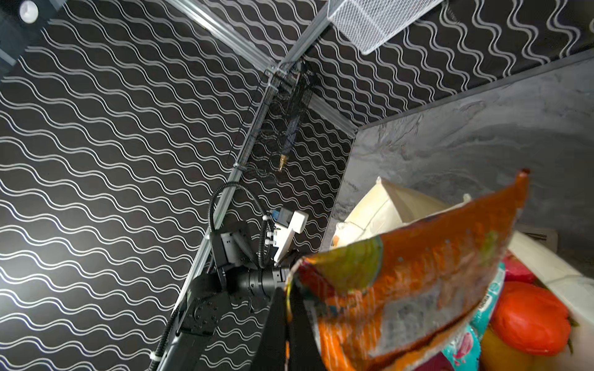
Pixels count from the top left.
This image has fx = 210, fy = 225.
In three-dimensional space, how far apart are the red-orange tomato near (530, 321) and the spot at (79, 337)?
About 848 mm.
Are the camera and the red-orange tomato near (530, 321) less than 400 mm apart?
yes
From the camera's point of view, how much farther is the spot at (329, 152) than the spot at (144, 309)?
I'd say 327 mm.
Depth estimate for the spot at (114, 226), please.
About 539 mm.
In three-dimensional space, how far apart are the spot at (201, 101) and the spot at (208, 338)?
585 mm
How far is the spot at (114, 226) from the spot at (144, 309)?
Looks like 226 mm.
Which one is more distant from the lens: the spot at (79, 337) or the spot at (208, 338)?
The spot at (79, 337).
